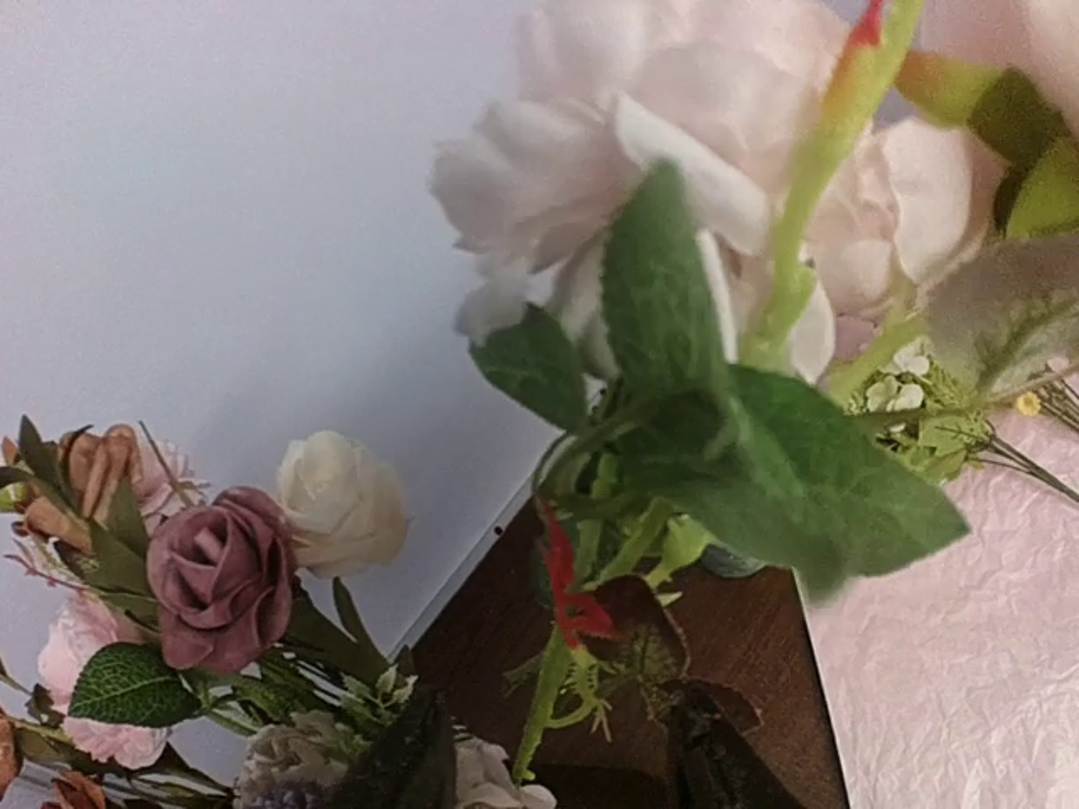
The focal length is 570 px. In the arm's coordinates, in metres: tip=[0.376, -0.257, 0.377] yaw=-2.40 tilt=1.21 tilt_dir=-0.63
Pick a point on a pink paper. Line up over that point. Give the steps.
Pink paper: pixel (950, 656)
Where the gripper would land: (787, 792)
Offset right in the picture ≈ 0.139 m
Offset up in the picture ≈ 0.069 m
Picture right, in the arm's axes = (cos(yaw), sin(yaw)) = (cos(-2.40), sin(-2.40)) = (-0.737, -0.675)
Picture up, in the arm's axes = (-sin(yaw), cos(yaw)) = (0.675, -0.737)
Move = offset right × picture right + offset up × picture up = 0.139 × (-0.737, -0.675) + 0.069 × (0.675, -0.737) = (-0.056, -0.145) m
New position = tip + move = (0.376, -0.257) + (-0.056, -0.145) = (0.320, -0.402) m
Length of the move = √((-0.056)² + (-0.145)²) = 0.155 m
Already lined up (within 0.02 m)? 0.155 ≥ 0.02, so no
